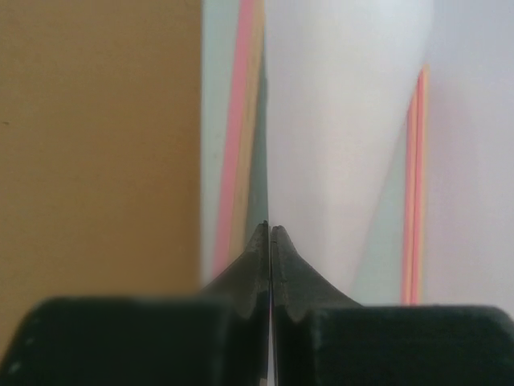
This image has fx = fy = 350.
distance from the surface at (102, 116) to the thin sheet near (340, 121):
0.266 m.
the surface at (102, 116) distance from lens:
0.237 m.
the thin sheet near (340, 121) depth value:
0.407 m.
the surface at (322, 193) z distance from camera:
0.378 m.
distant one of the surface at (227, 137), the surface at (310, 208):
The surface at (310, 208).
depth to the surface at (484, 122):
0.473 m.
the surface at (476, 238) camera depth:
0.474 m.
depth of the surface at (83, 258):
0.226 m.
